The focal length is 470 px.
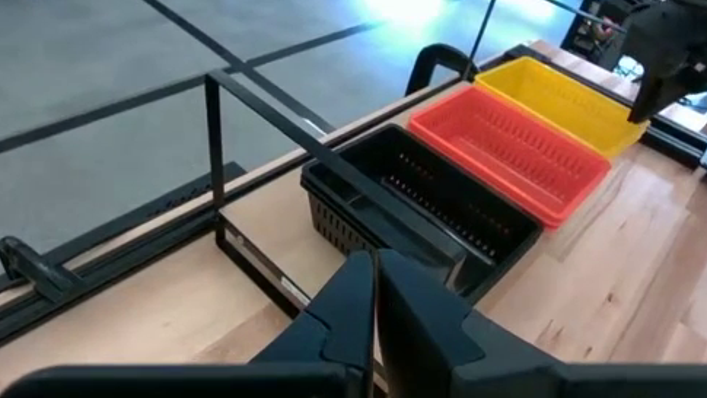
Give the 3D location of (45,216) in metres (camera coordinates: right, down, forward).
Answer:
(-0.981, 0.056, 1.444)

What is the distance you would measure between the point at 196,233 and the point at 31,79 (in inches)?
79.52

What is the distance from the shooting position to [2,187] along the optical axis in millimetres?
1492

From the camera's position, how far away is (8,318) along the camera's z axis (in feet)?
1.08

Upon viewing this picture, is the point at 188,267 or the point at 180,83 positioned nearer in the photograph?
the point at 188,267

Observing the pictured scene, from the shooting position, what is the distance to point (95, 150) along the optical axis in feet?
5.57

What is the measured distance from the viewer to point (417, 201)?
436mm

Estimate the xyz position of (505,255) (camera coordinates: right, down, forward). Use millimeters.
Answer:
(123, 46, 392)

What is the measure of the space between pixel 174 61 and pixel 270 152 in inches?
31.67

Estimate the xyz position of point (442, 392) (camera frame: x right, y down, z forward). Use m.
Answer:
(0.011, 0.025, 0.063)

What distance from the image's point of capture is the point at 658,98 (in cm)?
46.1

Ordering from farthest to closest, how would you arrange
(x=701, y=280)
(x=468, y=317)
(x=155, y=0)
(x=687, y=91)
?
(x=155, y=0), (x=701, y=280), (x=687, y=91), (x=468, y=317)

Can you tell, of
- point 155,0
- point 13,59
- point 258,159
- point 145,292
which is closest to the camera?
point 145,292

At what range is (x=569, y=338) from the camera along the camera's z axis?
0.43 m

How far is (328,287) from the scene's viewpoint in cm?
8.5

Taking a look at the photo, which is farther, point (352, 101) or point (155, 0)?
point (155, 0)

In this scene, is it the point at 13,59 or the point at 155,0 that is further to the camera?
the point at 155,0

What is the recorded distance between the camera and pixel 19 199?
147.2 cm

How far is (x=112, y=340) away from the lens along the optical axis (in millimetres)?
349

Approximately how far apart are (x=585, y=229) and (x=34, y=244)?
4.828ft

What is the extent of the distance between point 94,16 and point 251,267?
2.59 m

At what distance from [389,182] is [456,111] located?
11.2 cm

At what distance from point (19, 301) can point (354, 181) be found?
278 mm
